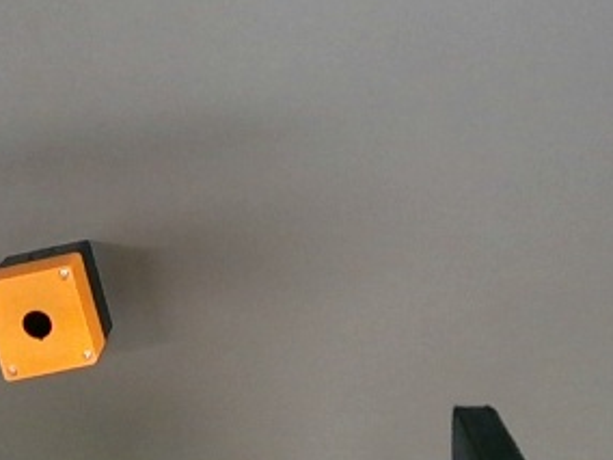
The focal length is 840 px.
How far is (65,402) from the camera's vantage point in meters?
0.700

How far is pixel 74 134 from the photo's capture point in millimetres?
634

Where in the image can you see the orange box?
(46, 318)

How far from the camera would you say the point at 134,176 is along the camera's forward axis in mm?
646

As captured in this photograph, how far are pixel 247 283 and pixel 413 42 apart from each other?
23.0cm

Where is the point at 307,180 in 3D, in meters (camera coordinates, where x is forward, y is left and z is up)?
(0.652, 0.000, 0.040)

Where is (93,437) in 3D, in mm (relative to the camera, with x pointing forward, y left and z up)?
(710, 177, -170)

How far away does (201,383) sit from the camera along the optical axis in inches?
27.54

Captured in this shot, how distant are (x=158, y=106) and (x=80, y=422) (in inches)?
10.72

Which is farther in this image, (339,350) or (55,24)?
(339,350)

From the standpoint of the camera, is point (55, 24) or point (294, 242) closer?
point (55, 24)

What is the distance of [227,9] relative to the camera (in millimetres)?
611

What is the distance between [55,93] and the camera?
0.624 metres

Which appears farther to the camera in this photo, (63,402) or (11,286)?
(63,402)

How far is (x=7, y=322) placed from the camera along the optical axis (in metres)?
0.610

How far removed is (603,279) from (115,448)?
0.420 m

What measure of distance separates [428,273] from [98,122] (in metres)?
0.285

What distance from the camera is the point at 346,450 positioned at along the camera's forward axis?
0.722 meters
